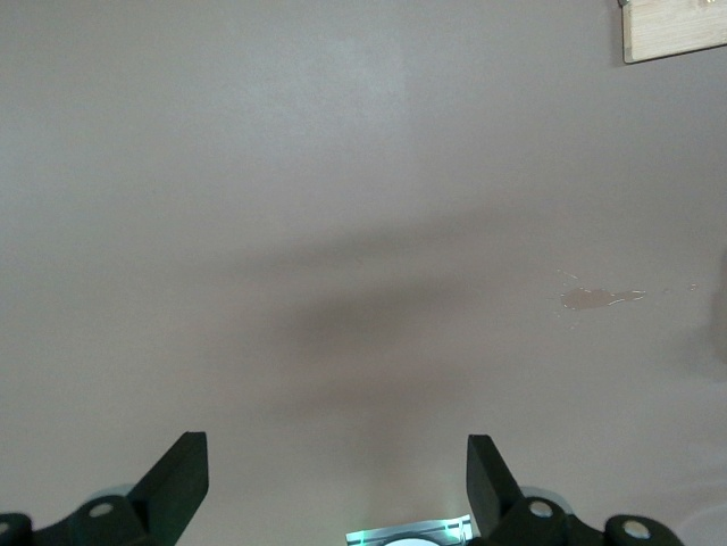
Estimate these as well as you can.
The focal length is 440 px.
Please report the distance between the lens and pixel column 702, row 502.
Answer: The camera is 68.3 cm from pixel column 702, row 502.
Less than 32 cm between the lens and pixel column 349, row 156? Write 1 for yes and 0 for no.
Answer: 0
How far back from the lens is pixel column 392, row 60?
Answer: Roughly 49.0 cm from the viewpoint.
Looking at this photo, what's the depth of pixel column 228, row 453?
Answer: Close to 63.2 cm.
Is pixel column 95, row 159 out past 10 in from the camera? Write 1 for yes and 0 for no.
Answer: 1
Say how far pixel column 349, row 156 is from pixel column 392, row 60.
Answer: I'd say 11.5 cm.
